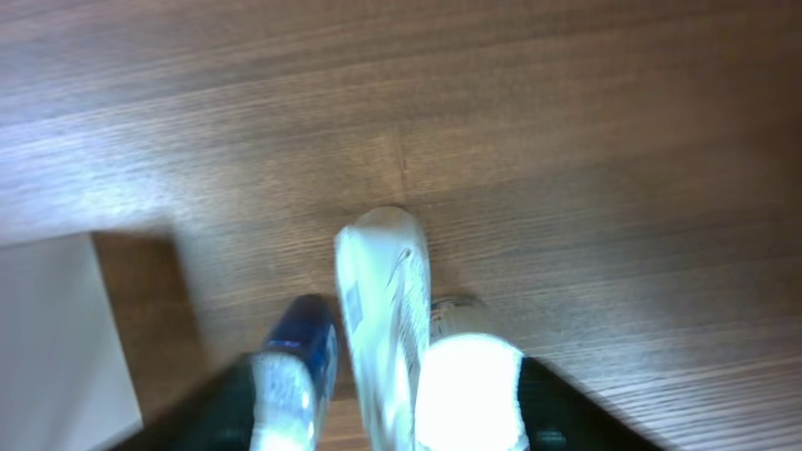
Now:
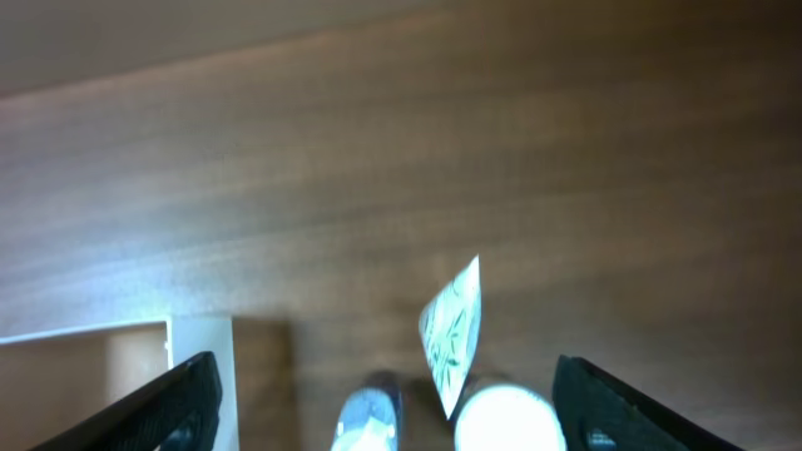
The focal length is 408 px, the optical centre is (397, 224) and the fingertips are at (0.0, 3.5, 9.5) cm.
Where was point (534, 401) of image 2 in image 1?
[502, 347]
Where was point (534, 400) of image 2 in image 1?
[502, 346]
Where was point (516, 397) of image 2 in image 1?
[485, 347]
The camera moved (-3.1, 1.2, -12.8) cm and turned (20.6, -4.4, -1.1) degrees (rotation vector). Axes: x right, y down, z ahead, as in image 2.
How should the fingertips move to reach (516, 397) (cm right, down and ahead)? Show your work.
Match in image 1: (485, 347)
Lens distortion: small
Corrected for the turn = (485, 347) rotated by (-20.6, 4.4, 1.1) degrees = (536, 544)
Parallax in y = 544 - 397 = 147 px
Pixels from centre = 544 - 224 = 320 px
Depth = (focal length * move down - pixels from centre * move ahead) / parallax = (408 * 1.2 - 320 * (-12.8)) / 147 = (489.6 - (-4096)) / 147 = 4585.6 / 147 = 31.2 cm
Right of the camera: about 9.2 cm
Down from the camera: about 13.4 cm
From the fingertips = (right, down, depth) - fingertips = (9.2, 13.4, 31.2) - (0.0, 3.5, 9.5) = (9.2, 9.9, 21.7) cm
Would the fingertips close on that exact spot? no
